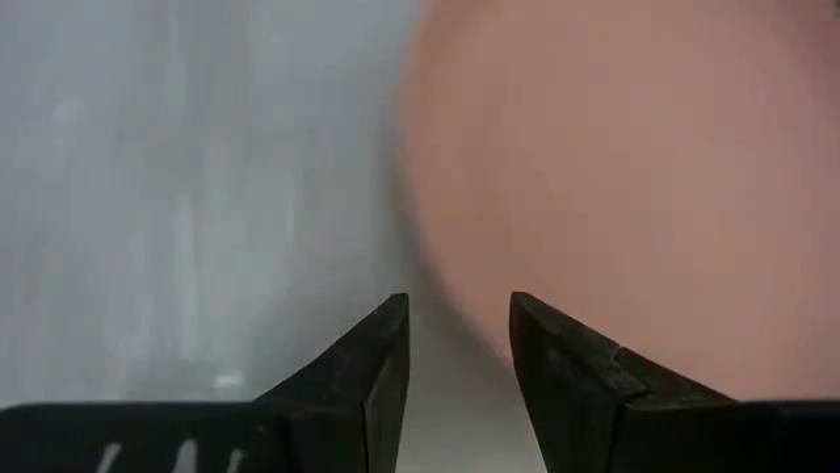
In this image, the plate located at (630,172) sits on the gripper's right.
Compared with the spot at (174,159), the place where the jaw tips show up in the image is lower.
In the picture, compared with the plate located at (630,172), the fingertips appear lower.
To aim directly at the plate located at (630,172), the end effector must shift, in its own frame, up.
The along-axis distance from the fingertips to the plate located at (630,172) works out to 2.2 inches.
